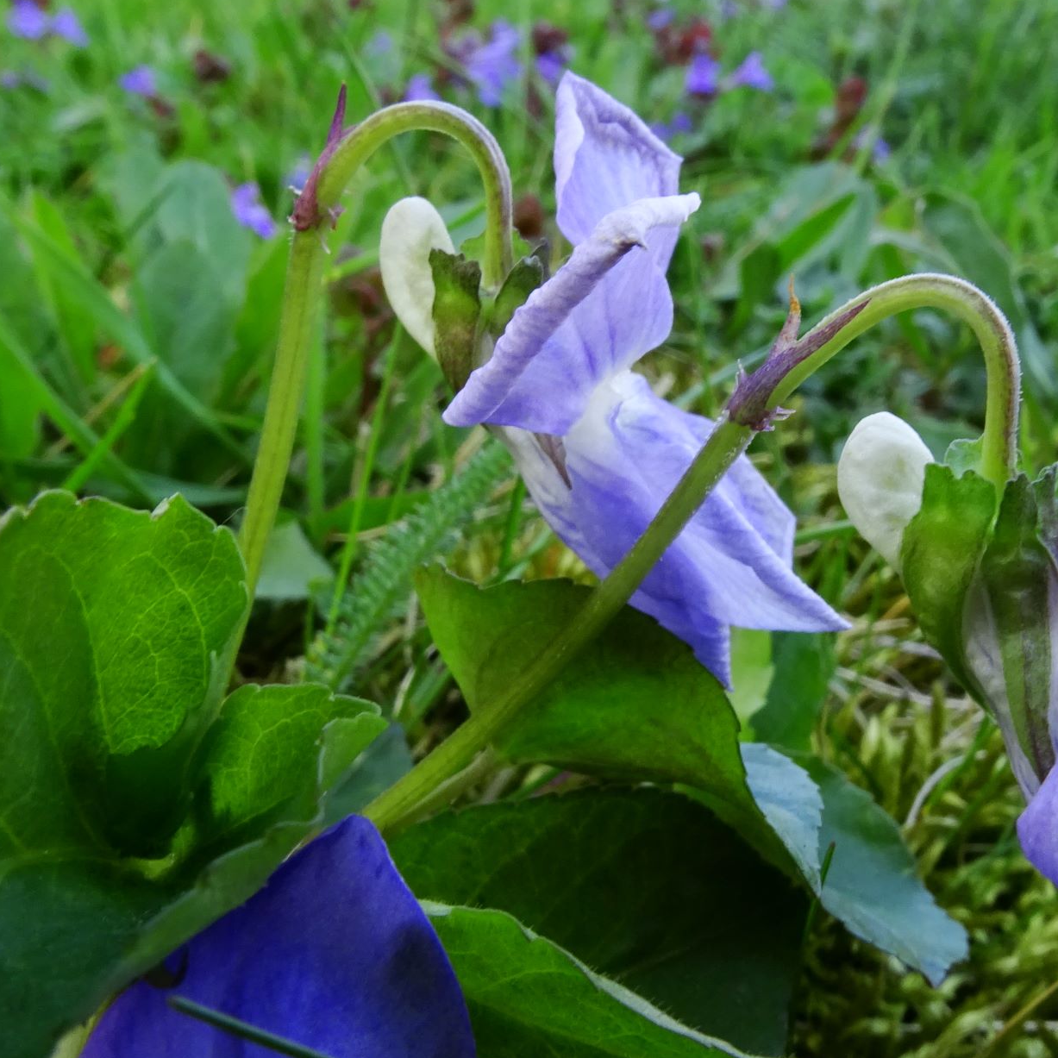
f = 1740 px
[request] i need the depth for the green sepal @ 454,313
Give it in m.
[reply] 0.066
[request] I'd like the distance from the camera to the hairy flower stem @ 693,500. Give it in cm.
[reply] 6.0
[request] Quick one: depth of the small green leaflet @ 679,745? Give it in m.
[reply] 0.064
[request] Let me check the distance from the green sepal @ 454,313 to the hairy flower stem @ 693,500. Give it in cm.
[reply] 1.3
